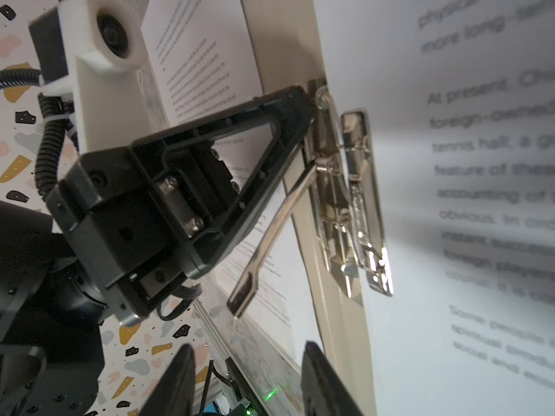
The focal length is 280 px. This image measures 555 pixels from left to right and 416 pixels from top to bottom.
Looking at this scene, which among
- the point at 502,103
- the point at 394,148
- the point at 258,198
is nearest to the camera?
the point at 502,103

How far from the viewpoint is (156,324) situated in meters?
0.649

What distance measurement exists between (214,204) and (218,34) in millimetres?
103

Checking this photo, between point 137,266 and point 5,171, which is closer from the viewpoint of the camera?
point 137,266

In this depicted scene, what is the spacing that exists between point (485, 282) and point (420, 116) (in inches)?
2.00

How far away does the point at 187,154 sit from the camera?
5.20 inches

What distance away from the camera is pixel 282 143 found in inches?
4.56

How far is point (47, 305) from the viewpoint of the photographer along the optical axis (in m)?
0.162

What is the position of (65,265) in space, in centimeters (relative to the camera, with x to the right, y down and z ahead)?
(-12.6, 3.2, 15.7)

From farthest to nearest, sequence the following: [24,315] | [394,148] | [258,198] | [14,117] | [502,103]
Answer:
[14,117], [24,315], [258,198], [394,148], [502,103]

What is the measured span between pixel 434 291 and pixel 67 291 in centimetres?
18.8

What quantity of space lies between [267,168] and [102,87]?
0.092m

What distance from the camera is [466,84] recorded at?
78mm

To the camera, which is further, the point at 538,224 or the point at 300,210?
the point at 300,210

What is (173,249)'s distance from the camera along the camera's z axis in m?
0.128

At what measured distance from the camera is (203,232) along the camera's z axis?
0.124 meters

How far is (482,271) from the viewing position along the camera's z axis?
92 millimetres

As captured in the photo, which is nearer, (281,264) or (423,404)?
(423,404)

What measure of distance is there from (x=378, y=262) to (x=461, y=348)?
0.122 ft

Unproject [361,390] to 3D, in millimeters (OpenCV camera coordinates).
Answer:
(47, 98, 173)

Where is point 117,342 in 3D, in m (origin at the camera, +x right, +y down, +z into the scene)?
(-0.358, 0.281, 0.607)

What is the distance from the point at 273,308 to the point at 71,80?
204mm

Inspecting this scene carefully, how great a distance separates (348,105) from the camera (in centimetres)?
10.8
